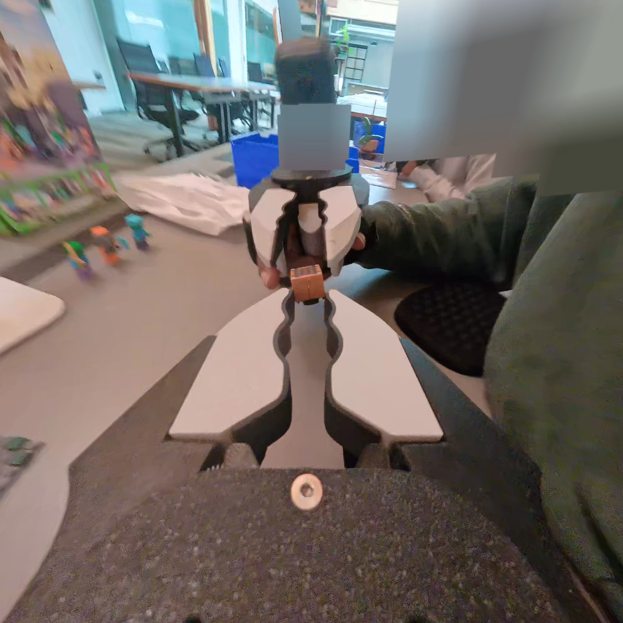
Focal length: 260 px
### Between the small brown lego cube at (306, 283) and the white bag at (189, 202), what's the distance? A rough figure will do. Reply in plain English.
Straight line: 42 cm.

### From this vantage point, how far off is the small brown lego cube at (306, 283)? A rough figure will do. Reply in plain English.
Looks like 13 cm.

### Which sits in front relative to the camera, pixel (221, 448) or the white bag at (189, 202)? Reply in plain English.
Pixel (221, 448) is nearer.

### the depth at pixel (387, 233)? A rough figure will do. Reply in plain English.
33 cm.

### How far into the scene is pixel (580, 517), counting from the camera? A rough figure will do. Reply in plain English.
Looks like 16 cm.

